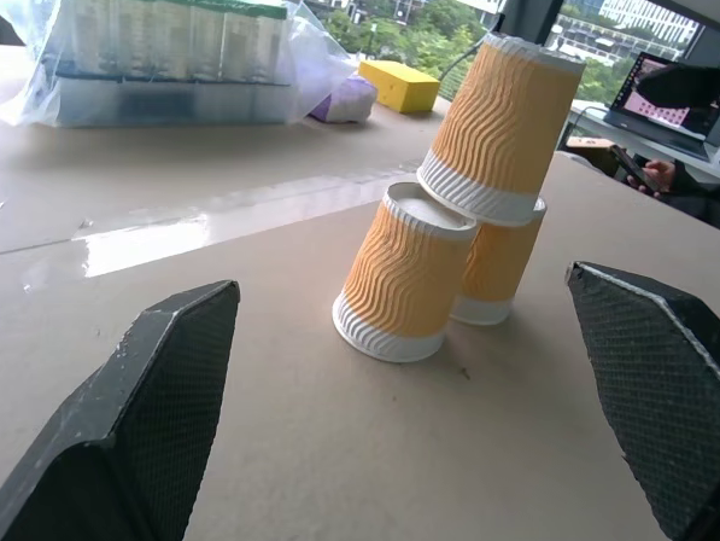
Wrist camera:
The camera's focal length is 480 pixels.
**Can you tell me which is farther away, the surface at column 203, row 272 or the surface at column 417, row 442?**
the surface at column 203, row 272

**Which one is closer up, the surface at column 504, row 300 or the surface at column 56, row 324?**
the surface at column 56, row 324

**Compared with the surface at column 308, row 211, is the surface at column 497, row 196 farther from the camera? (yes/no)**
no

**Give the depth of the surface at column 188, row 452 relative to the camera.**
7.3 cm

